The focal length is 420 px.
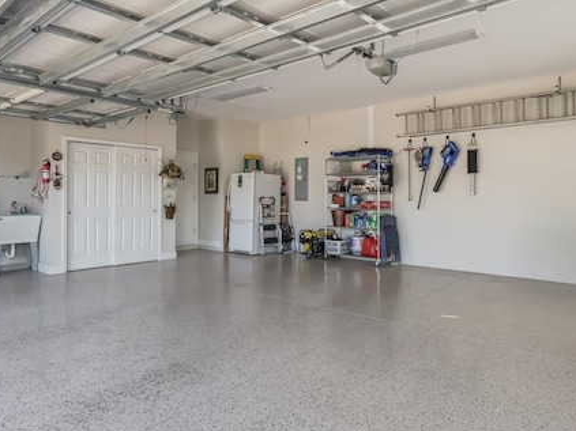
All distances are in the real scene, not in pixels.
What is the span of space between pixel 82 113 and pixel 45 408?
5.11 metres

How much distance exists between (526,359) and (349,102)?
540 cm

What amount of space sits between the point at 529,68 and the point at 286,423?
5.16 meters

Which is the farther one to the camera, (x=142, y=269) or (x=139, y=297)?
(x=142, y=269)

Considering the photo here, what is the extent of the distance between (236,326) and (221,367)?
0.93m

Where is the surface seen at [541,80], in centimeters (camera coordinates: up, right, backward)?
(192, 361, -555)

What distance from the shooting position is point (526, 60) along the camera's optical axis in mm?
4755

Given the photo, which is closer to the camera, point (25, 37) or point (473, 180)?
point (25, 37)

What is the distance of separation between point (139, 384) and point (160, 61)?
3.02 meters

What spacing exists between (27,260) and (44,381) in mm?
5118

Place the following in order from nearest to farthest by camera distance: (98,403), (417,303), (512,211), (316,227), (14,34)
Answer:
(98,403) → (14,34) → (417,303) → (512,211) → (316,227)

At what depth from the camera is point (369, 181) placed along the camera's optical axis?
776 centimetres

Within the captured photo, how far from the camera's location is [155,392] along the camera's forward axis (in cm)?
280

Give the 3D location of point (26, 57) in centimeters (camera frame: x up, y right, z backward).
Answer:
(154, -250, -429)

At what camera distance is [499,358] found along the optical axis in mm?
3094

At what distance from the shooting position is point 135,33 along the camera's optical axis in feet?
11.2

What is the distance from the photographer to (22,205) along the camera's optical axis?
734cm

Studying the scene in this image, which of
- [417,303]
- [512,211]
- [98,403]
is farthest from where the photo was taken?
[512,211]

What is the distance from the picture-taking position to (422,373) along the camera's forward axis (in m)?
2.89

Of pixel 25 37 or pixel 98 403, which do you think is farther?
pixel 25 37

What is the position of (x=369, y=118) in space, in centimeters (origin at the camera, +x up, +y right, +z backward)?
(183, 156, -774)

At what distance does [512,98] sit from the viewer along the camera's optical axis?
228 inches

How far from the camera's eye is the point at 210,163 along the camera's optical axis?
31.3 feet
